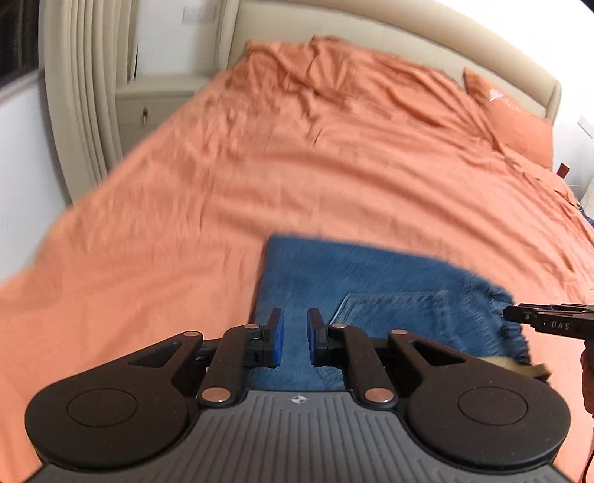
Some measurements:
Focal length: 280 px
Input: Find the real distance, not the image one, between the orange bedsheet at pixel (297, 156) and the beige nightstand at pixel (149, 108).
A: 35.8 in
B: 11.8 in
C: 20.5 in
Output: A
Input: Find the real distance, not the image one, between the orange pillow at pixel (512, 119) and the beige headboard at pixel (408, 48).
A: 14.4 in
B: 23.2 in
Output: B
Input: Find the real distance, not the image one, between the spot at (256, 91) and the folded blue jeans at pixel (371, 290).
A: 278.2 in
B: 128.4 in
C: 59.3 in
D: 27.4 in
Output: D
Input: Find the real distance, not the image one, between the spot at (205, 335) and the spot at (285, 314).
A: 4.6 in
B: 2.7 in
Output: B
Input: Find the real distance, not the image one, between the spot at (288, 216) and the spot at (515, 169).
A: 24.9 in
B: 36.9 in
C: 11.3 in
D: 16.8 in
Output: B
